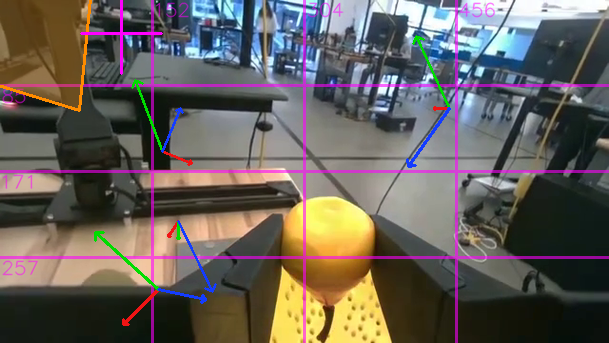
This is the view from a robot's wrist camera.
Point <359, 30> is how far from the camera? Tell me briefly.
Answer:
That's 530cm.
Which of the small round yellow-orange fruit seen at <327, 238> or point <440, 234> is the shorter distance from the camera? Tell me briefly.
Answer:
Looks like the small round yellow-orange fruit seen at <327, 238>.
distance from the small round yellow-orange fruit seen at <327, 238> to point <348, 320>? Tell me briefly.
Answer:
They're about 16cm apart.
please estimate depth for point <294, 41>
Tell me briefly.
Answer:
I'd estimate 573cm.
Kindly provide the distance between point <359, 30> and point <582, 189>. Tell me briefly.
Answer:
Roughly 437cm in a straight line.
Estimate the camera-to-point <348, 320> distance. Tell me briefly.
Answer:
It's 23cm away.
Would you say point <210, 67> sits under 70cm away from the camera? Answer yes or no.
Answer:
no
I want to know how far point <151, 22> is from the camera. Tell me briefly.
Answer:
Approximately 359cm.
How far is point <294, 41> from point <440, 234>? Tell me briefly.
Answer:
Looks like 467cm.
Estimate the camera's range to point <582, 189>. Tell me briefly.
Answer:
About 184cm from the camera.
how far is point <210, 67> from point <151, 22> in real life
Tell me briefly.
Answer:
Close to 311cm.
